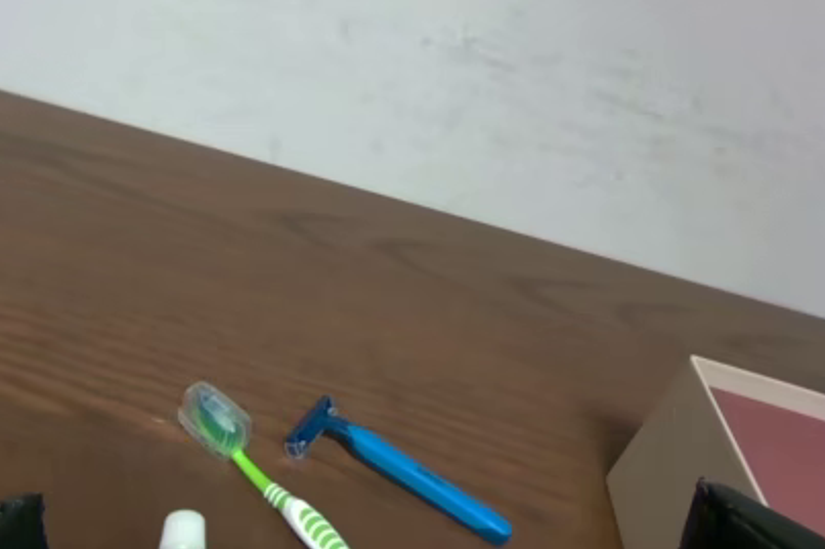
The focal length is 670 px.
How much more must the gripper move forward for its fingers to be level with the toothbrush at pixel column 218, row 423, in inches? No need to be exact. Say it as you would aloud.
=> Seven inches
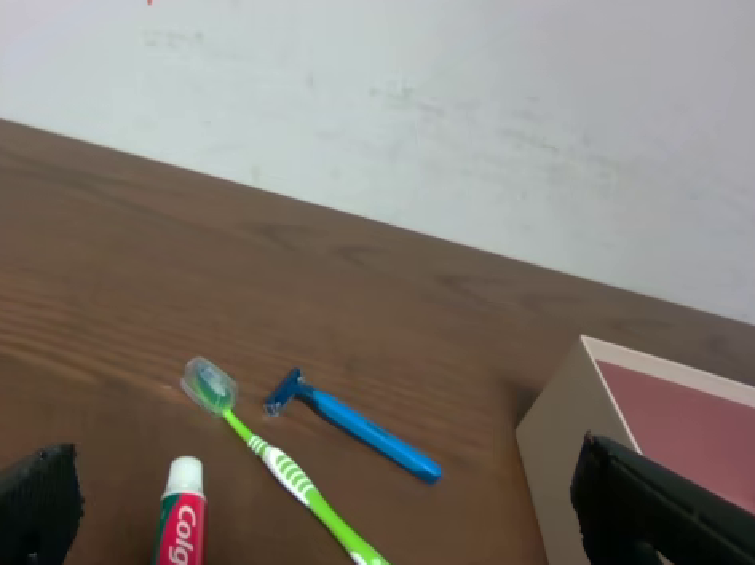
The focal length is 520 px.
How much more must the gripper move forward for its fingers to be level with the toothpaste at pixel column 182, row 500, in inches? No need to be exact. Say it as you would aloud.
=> Four inches
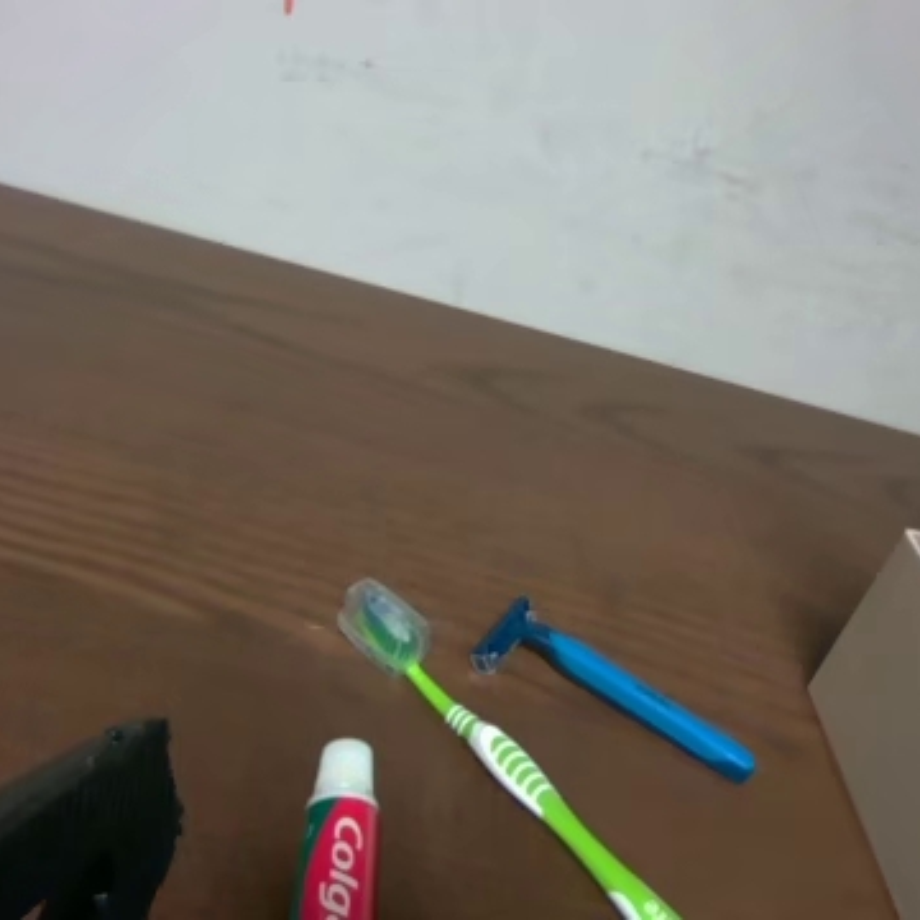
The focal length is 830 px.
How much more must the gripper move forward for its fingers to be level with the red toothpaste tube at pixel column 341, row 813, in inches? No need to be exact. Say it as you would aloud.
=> Four inches
